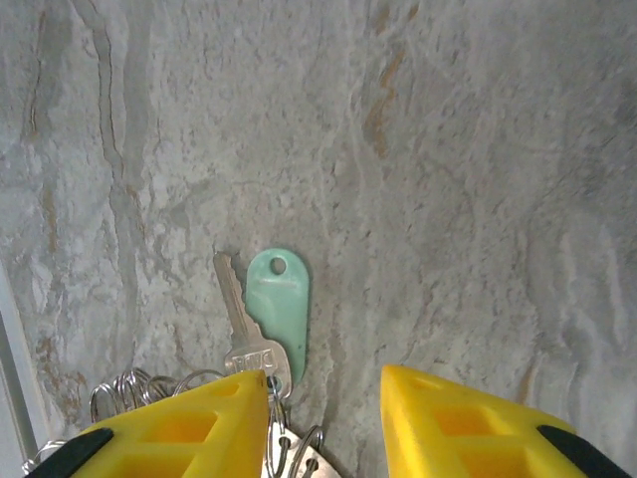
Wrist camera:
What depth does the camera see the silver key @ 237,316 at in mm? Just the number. 137
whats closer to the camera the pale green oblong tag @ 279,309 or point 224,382 point 224,382
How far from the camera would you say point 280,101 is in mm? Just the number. 132
